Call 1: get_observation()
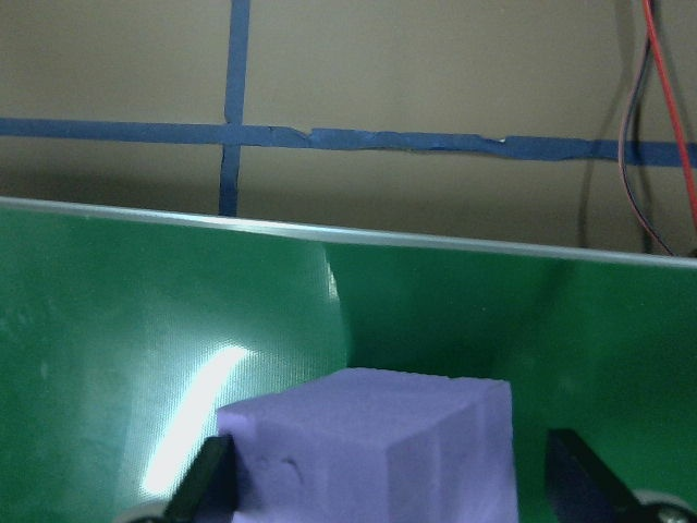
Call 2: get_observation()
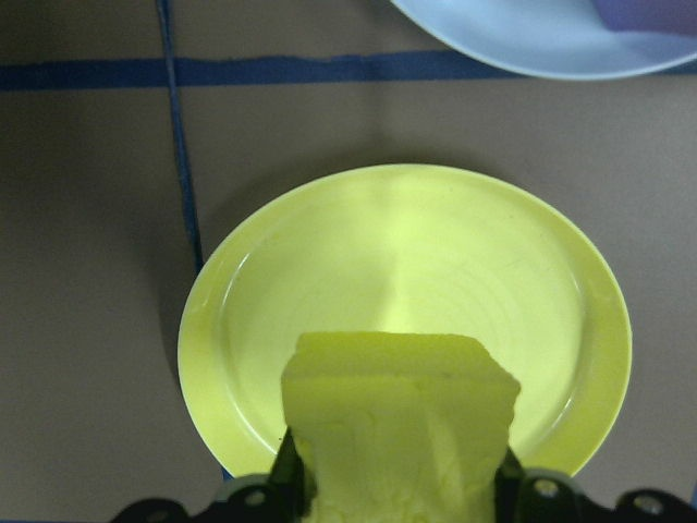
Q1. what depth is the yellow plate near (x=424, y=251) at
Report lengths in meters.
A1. 0.235 meters

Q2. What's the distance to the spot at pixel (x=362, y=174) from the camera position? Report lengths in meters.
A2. 0.218 meters

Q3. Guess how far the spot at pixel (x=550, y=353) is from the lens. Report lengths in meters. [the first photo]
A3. 0.159 meters

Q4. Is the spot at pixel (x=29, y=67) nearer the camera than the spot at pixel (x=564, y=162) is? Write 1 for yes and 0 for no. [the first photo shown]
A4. 0

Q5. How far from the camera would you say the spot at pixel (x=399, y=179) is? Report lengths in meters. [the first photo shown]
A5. 0.229 meters

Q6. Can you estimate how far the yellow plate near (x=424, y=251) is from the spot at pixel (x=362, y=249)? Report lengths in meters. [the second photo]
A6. 0.029 meters

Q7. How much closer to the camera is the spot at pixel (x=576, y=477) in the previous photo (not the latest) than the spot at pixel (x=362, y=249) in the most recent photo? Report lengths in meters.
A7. 0.111 meters

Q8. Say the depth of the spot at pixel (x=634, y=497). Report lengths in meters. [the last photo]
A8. 0.107 meters

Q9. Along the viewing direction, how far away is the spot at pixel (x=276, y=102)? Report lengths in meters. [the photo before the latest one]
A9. 0.241 meters

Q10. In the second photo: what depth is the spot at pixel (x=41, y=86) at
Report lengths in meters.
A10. 0.216 meters

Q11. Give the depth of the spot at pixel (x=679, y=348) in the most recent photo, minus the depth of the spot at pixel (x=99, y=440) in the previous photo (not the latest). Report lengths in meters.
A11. 0.068 meters

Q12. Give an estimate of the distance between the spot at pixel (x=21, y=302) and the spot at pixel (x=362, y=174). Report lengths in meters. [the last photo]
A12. 0.187 meters

